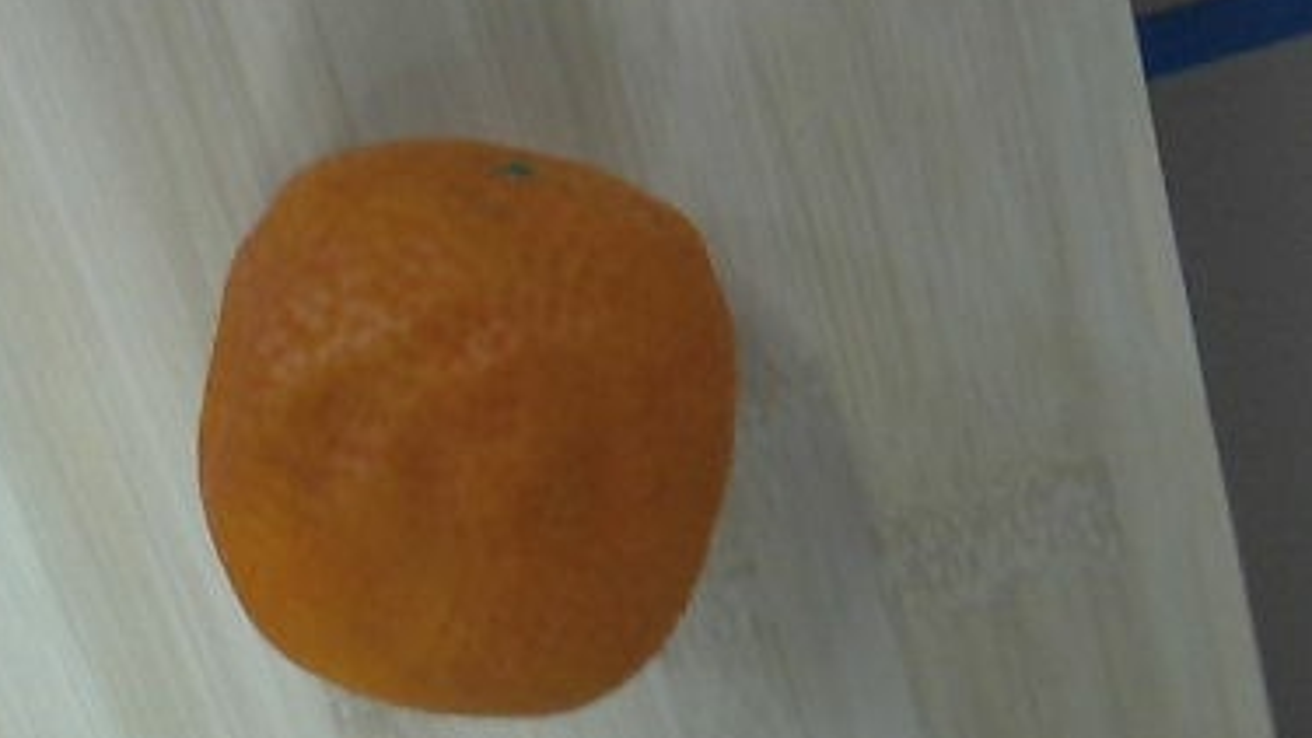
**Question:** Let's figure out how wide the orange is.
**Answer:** 6.7 cm.

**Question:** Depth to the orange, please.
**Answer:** 18.7 cm.

